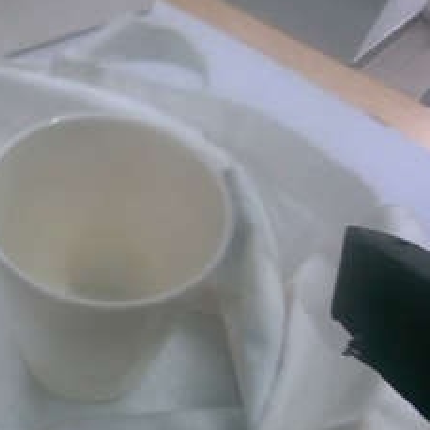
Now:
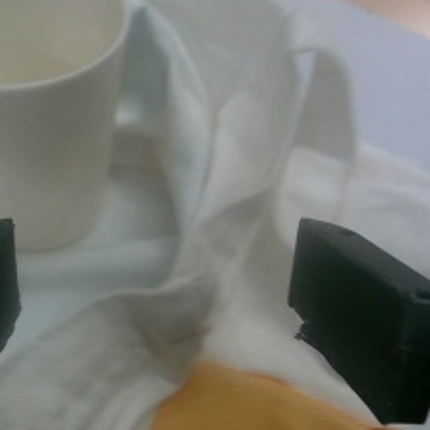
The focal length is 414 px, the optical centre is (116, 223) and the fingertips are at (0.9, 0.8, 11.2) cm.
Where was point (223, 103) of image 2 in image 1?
[298, 266]
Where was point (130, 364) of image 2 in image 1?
out of view
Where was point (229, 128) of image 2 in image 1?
[305, 304]
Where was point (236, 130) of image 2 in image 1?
[313, 308]
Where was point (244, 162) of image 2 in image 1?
[321, 347]
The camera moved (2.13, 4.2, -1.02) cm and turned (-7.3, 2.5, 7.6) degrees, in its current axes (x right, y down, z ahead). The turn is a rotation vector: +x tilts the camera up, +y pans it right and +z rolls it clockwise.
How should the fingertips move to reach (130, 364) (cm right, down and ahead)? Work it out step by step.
Match in image 1: out of view, so can't triangulate
Depth: about 16.1 cm
Right of the camera = (x - centre x) * depth / focal length = (130 - 116) * 16.1 / 414 = 0.5 cm
Down from the camera = (y - centre y) * depth / focal length = (364 - 223) * 16.1 / 414 = 5.5 cm
From the fingertips = (right, down, depth) - fingertips = (0.5, 5.5, 16.1) - (0.9, 0.8, 11.2) = (-0.4, 4.7, 4.9) cm
Is that point where the fingertips would close? no
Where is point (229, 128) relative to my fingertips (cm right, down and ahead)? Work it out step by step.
Match in image 1: (305, 304)
Lens distortion: small
With the camera's turn undone = (305, 304) rotated by (7.3, -2.5, -7.6) degrees = (287, 226)
Disparity in y = 226 - 128 = 98 px
Pixels from centre = 226 - 223 = 3 px
Depth = (focal length * move down - pixels from centre * move ahead) / disparity = (414 * 4.2 - 3 * (-1.02)) / 98 = (1738.8 - (-3.06)) / 98 = 1741.86 / 98 = 17.8 cm
Right of the camera = (x - centre x) * depth / focal length = (229 - 116) * 17.8 / 414 = 4.9 cm
Down from the camera = (y - centre y) * depth / focal length = (128 - 223) * 17.8 / 414 = -4.1 cm
From the fingertips = (right, down, depth) - fingertips = (4.9, -4.1, 17.8) - (0.9, 0.8, 11.2) = (4.0, -4.9, 6.6) cm
Is that point where the fingertips would close? no
